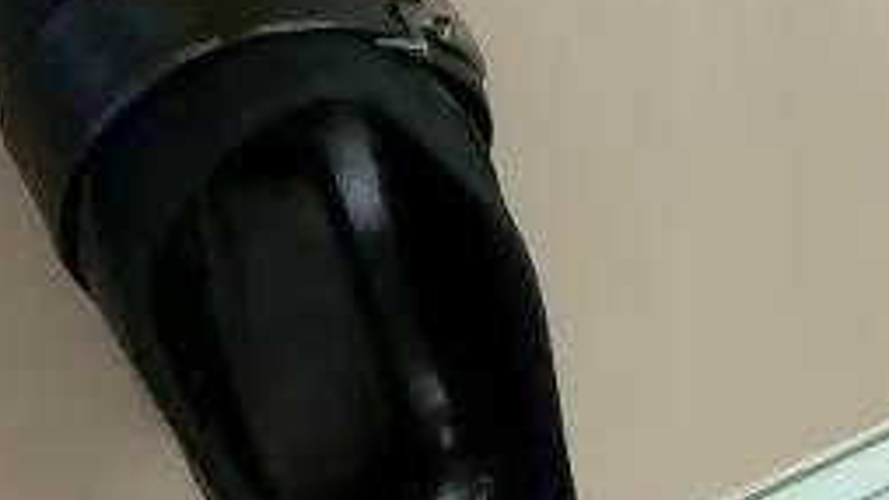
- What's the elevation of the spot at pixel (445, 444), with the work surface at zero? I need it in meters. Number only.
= 0.074
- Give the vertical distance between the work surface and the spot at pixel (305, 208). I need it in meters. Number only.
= 0.075
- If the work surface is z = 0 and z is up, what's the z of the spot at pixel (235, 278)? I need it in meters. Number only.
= 0.078
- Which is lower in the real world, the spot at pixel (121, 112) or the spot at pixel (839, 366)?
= spot at pixel (839, 366)
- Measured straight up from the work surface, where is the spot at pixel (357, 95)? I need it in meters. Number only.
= 0.095
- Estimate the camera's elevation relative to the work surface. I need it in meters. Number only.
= 0.269
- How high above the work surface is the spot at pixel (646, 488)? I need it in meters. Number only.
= 0.000
